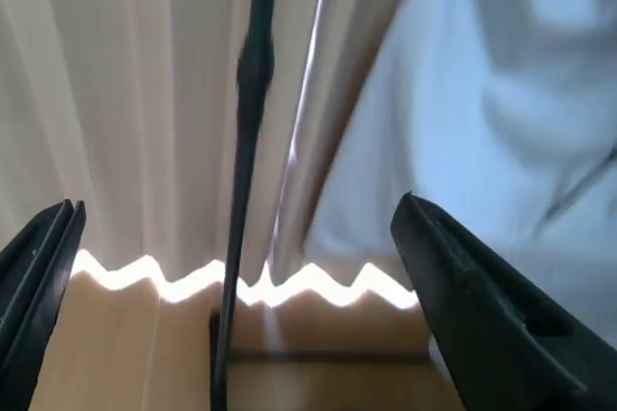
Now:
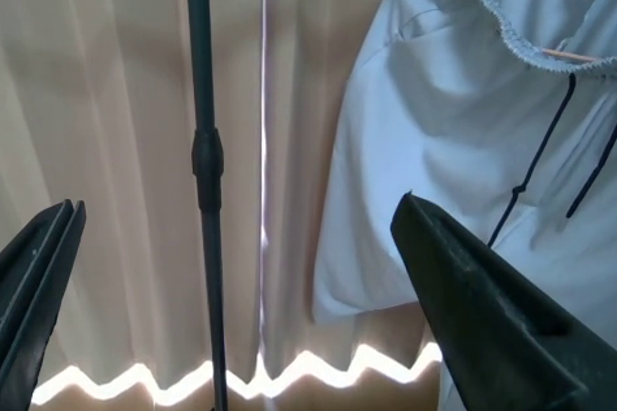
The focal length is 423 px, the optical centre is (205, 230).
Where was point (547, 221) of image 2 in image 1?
out of view
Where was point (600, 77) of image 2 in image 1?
out of view
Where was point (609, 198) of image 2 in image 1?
out of view
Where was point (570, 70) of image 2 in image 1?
out of view
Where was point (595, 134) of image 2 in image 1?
out of view
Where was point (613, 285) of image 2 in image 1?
out of view
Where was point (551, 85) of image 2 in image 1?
out of view
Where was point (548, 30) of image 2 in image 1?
out of view
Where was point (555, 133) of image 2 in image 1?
out of view
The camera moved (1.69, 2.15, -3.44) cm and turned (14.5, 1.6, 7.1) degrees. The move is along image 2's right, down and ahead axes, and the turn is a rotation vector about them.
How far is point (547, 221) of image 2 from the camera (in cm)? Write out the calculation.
Same point in image 1: out of view, so can't triangulate
Estimated depth ≈ 43.3 cm
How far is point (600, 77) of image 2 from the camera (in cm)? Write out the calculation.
Same point in image 1: out of view, so can't triangulate
Estimated depth ≈ 35.9 cm
